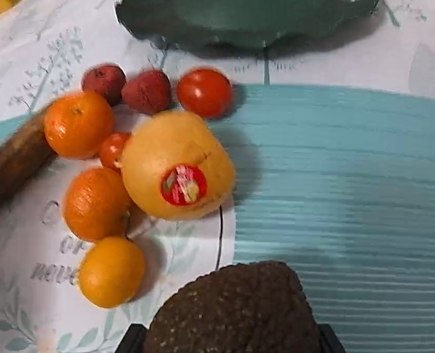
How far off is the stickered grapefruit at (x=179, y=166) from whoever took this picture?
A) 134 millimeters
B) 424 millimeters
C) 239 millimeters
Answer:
A) 134 millimeters
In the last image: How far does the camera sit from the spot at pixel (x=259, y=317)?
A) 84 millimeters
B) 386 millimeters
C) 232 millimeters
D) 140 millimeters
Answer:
A) 84 millimeters
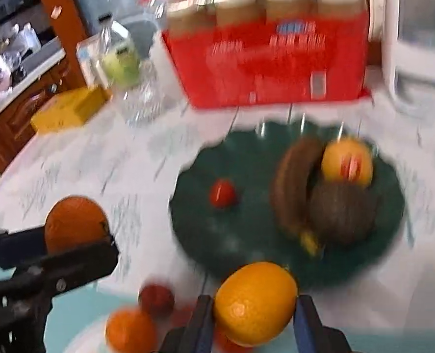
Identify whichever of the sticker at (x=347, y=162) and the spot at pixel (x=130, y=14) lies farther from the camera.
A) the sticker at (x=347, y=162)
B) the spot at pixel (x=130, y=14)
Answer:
B) the spot at pixel (x=130, y=14)
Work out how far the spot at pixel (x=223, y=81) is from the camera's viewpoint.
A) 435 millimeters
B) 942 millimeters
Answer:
A) 435 millimeters
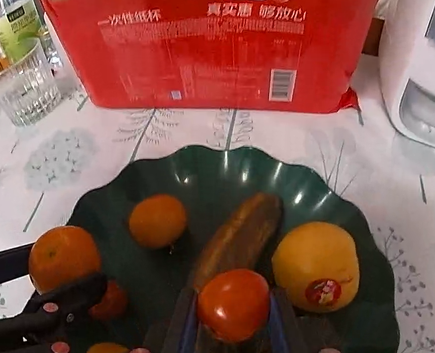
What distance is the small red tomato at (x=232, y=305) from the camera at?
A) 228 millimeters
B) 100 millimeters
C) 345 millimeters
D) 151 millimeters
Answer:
B) 100 millimeters
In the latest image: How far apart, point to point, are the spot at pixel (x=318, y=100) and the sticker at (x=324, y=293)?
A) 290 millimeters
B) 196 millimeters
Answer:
B) 196 millimeters
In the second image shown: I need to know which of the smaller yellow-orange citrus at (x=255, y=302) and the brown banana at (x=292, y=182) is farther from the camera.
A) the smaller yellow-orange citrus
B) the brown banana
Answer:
B) the brown banana
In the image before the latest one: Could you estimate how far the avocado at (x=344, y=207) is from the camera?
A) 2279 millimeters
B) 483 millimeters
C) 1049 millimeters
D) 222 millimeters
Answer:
D) 222 millimeters
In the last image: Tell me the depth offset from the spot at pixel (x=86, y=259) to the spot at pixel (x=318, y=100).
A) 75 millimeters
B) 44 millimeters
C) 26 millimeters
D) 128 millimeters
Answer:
D) 128 millimeters
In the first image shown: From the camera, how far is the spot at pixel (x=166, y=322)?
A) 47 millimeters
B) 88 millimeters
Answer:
B) 88 millimeters
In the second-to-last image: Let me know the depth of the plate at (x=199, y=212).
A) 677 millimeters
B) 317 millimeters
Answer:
B) 317 millimeters
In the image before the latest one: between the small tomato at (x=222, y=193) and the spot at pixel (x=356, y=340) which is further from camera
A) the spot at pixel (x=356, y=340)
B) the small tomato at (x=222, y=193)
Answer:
B) the small tomato at (x=222, y=193)
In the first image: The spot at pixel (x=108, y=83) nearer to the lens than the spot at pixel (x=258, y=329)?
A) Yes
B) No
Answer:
B) No
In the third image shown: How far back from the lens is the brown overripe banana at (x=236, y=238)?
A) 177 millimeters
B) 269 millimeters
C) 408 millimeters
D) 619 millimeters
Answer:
A) 177 millimeters
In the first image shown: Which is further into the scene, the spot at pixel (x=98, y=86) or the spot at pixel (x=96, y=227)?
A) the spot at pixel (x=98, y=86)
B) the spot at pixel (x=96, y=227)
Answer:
A) the spot at pixel (x=98, y=86)
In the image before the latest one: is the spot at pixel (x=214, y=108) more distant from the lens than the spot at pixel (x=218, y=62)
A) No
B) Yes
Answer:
B) Yes
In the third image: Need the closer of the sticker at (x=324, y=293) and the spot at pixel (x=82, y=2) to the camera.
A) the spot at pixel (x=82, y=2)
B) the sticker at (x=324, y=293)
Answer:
B) the sticker at (x=324, y=293)
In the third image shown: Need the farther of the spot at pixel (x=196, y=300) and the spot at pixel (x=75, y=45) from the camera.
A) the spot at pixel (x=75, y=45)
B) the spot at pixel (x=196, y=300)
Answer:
A) the spot at pixel (x=75, y=45)
